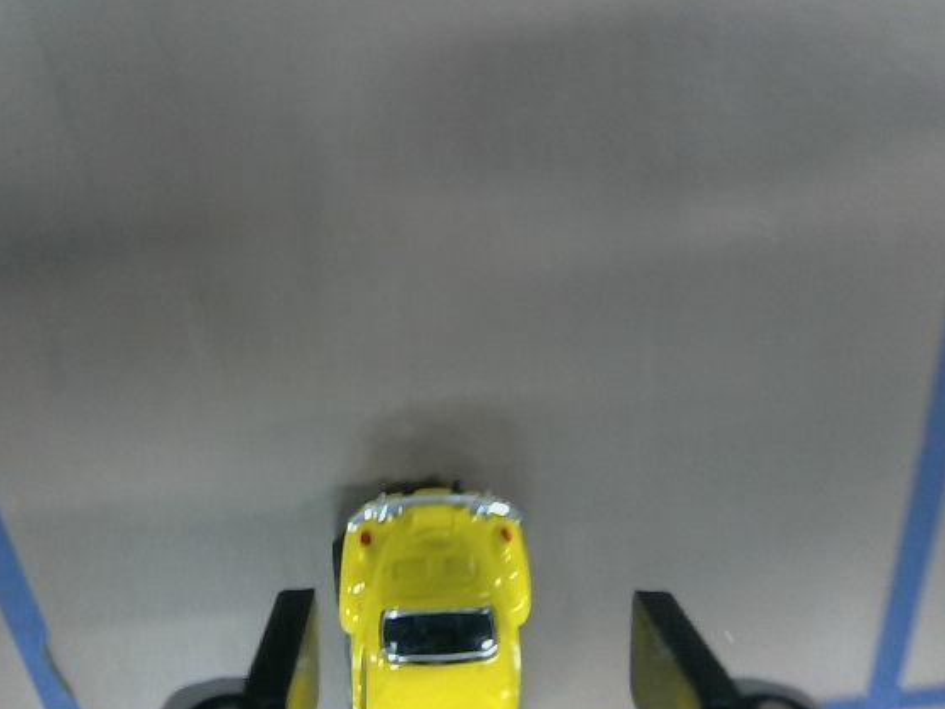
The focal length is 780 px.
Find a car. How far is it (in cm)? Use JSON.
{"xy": [430, 558], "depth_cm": 18.1}
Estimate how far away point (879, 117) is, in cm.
17.9
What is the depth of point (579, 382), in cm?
20.3
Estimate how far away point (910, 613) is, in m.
0.24
